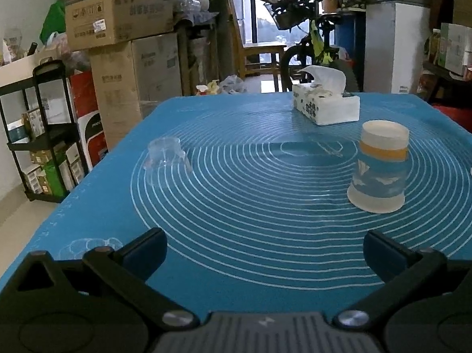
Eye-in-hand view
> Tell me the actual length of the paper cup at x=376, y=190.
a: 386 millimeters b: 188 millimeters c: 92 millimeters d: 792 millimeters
c: 92 millimeters
